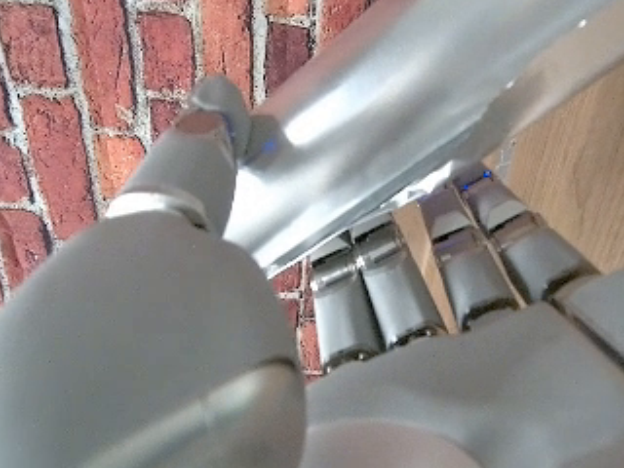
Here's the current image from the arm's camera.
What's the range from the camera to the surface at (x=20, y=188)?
~59.0 centimeters
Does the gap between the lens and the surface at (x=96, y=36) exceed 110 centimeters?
no
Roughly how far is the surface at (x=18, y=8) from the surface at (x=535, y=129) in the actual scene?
~53.5 centimeters
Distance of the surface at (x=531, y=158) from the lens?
~31.0 centimeters
